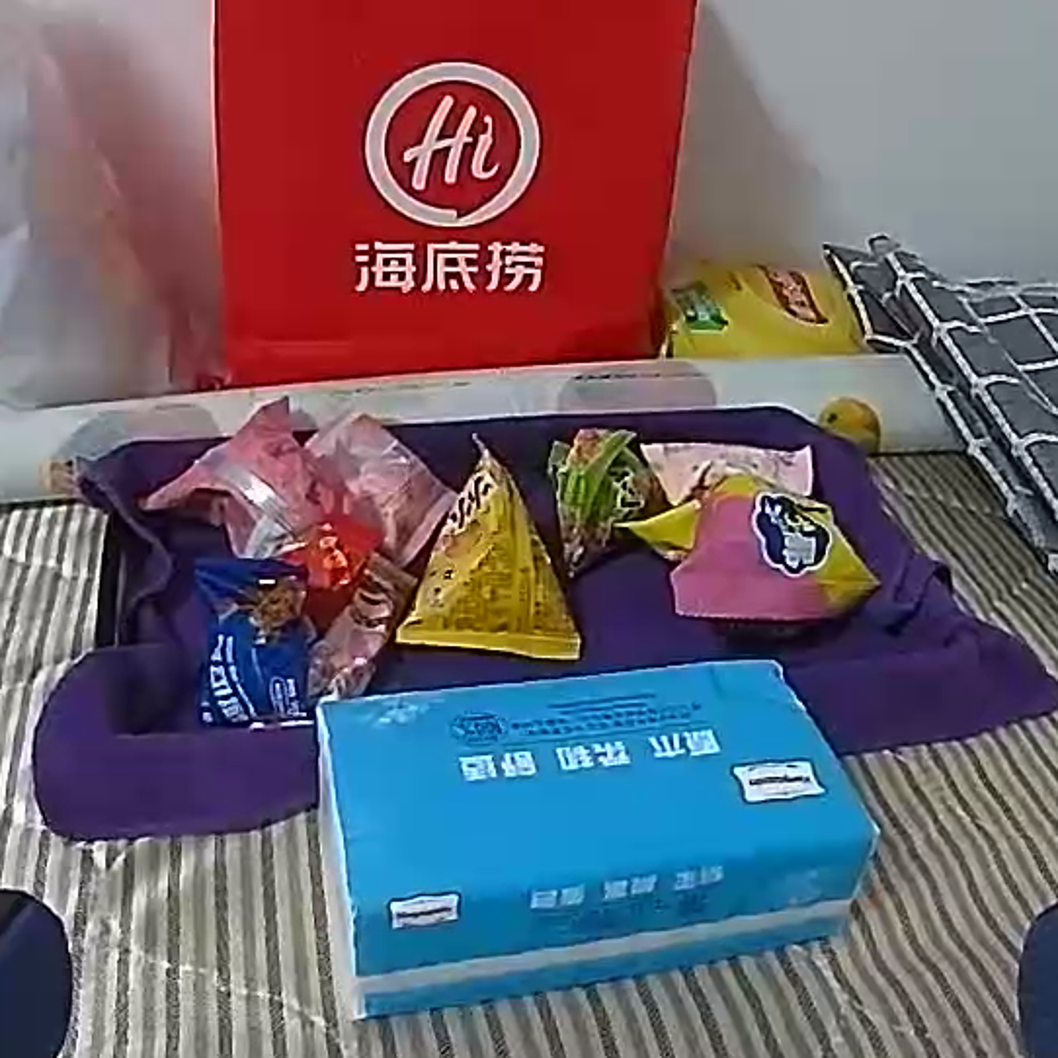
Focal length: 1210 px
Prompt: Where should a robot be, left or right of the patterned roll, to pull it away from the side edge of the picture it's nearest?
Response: left

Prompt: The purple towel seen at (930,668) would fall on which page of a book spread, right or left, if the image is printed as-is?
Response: right

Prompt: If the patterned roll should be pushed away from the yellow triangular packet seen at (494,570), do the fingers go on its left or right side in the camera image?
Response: left

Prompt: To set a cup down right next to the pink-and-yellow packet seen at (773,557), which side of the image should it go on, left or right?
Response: right

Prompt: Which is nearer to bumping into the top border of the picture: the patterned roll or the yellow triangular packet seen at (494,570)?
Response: the patterned roll

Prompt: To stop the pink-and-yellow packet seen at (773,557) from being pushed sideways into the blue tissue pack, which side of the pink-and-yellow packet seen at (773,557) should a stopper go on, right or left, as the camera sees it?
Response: left

